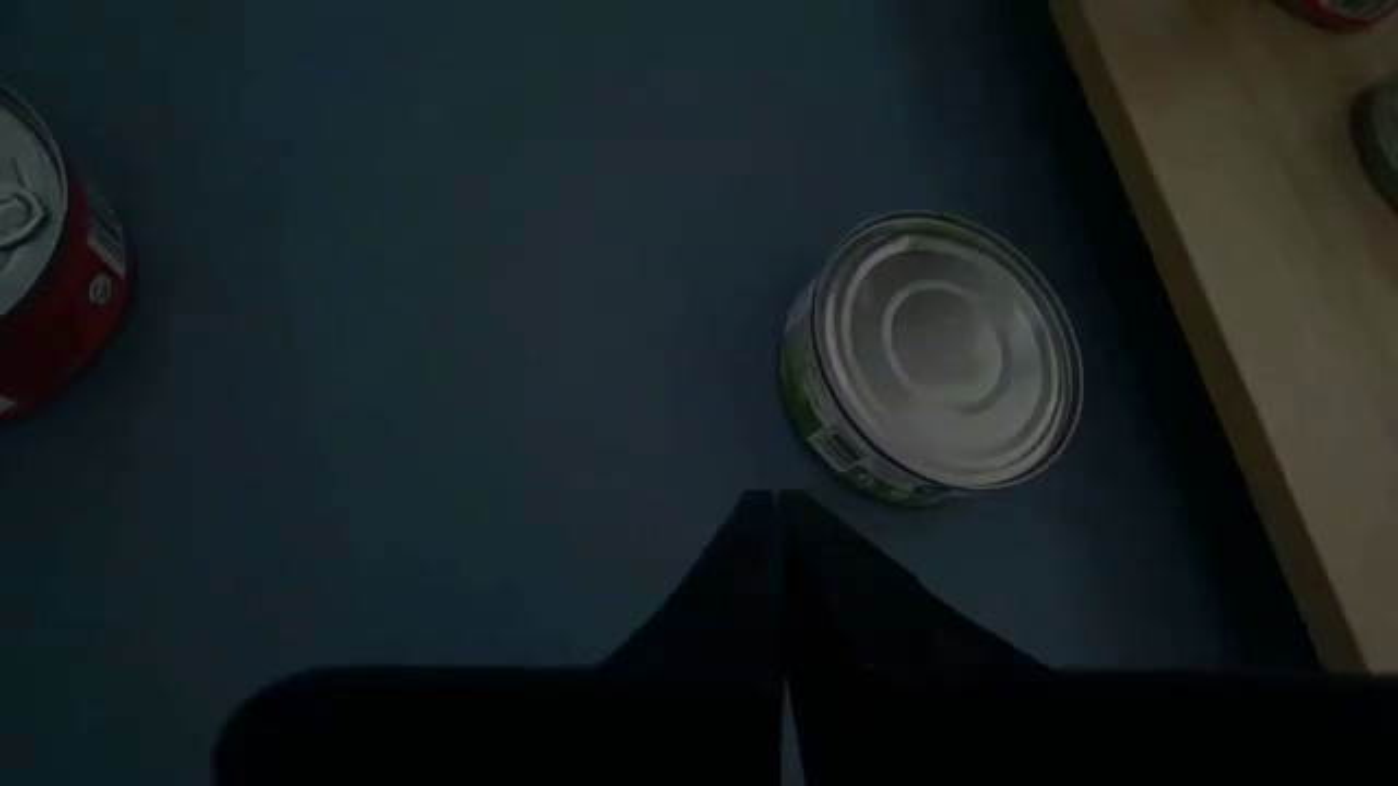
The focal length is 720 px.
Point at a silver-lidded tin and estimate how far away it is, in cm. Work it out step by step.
Pixel: (929, 348)
Endpoints: (828, 263), (1038, 473)
Apparent span = √((1038 − 828)² + (473 − 263)²) = 297 px
True span ≈ 8.1 cm
Depth = focal length × true span / apparent span = 720 × 8.1 / 297 = 19.6 cm
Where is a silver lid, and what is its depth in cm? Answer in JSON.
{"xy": [40, 188], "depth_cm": 15.4}
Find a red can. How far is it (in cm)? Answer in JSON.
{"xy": [66, 265], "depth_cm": 15.3}
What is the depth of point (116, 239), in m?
0.172
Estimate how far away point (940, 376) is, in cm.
19.8
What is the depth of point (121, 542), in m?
0.160
